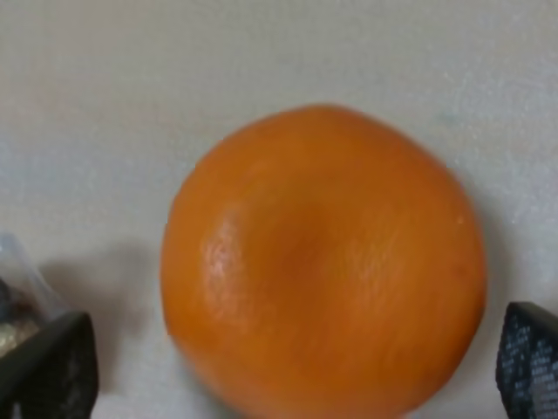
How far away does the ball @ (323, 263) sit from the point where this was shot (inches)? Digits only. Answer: 4.5
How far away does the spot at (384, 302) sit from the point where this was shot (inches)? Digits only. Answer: 4.5
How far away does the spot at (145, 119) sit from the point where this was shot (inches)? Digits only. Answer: 6.5
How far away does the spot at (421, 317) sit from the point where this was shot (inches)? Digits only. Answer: 4.5
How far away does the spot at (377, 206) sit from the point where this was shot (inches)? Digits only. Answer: 4.6
